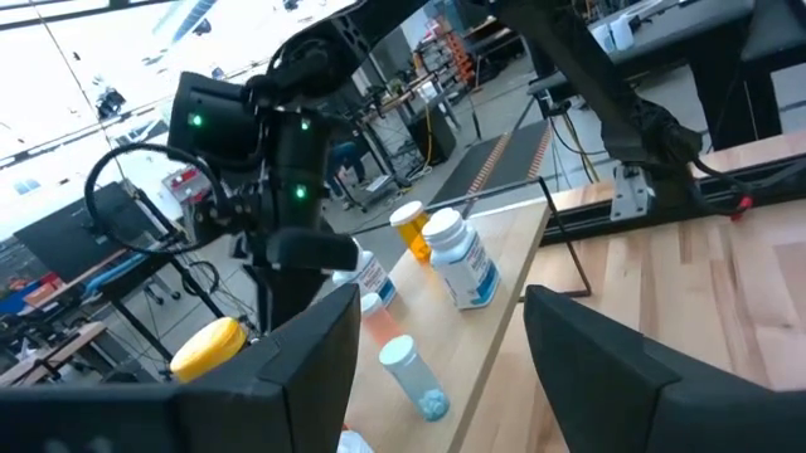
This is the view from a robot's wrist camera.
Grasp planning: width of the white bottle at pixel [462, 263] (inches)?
2
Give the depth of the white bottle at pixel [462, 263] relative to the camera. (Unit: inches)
14
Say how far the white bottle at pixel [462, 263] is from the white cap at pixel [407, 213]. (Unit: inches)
6
